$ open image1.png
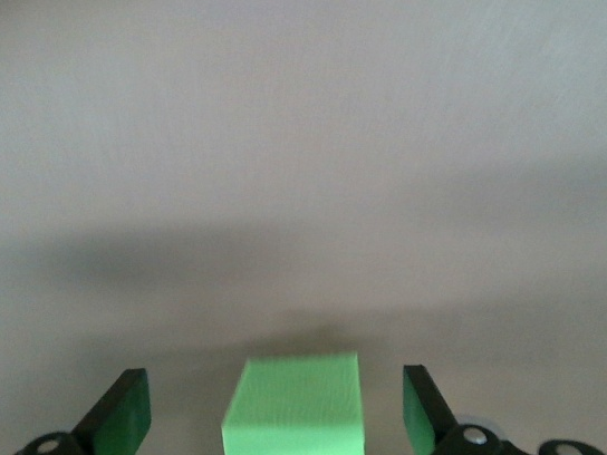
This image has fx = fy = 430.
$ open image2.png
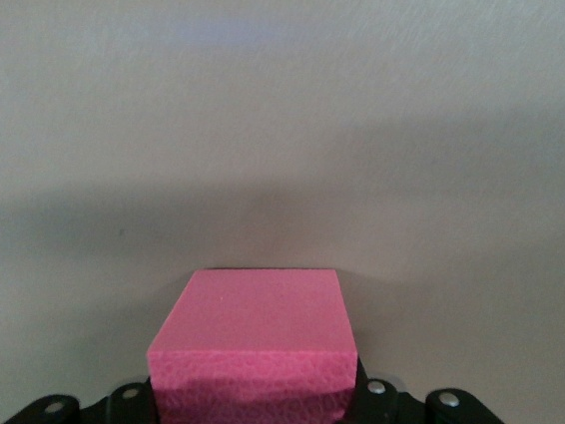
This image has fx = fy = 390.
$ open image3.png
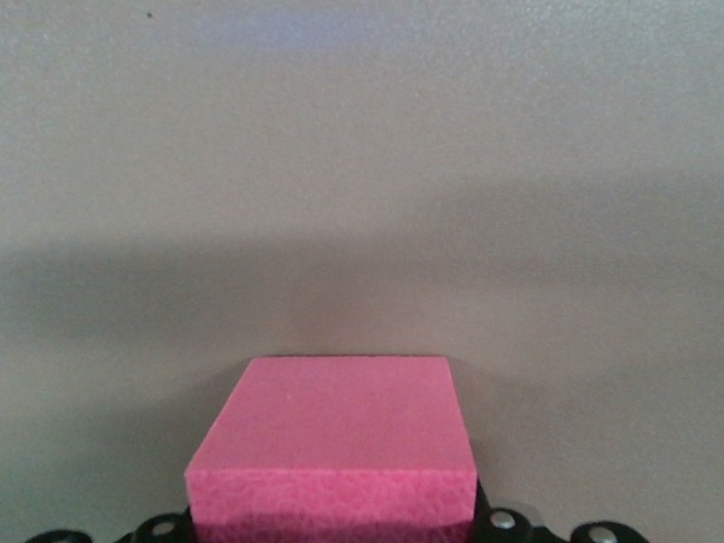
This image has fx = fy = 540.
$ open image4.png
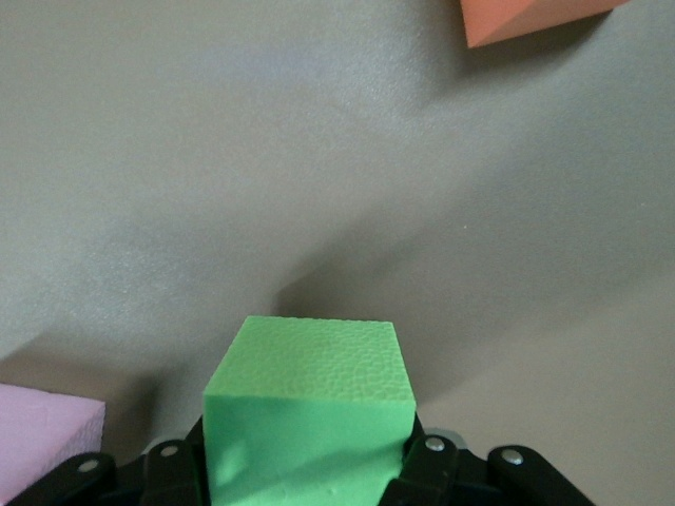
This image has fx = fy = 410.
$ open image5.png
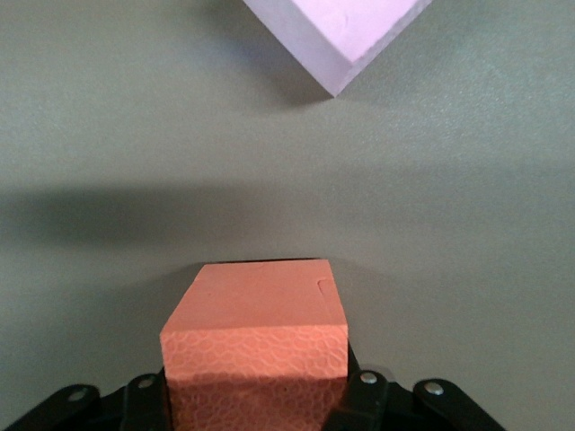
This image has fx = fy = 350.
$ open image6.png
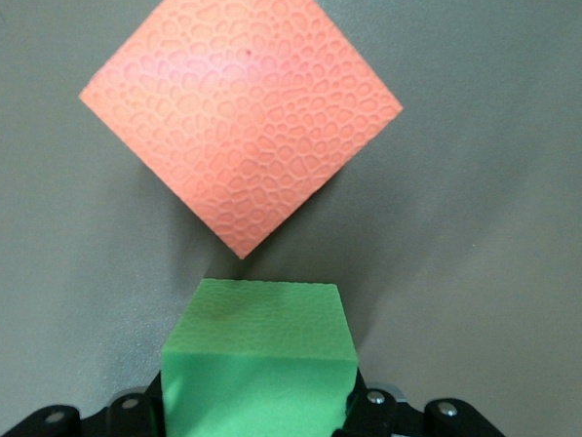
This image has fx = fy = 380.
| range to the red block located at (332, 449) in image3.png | 0.112 m |
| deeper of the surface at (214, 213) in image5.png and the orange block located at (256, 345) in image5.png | The surface at (214, 213) in image5.png |
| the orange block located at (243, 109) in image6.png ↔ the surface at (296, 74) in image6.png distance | 0.016 m |
